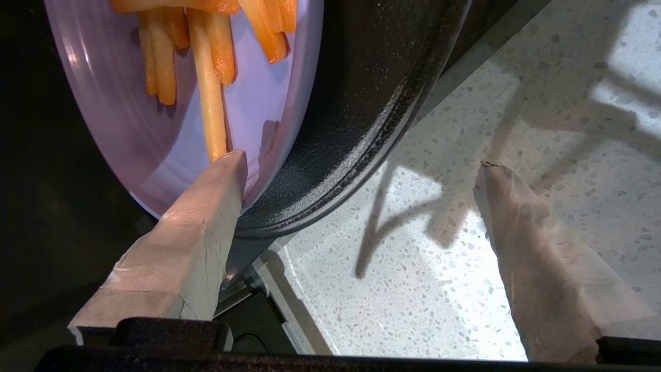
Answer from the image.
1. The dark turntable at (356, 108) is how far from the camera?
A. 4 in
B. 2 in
A.
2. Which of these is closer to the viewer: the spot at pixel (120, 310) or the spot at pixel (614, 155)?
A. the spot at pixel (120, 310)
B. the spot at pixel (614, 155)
A.
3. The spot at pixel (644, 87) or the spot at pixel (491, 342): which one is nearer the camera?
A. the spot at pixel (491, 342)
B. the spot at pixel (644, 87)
B.
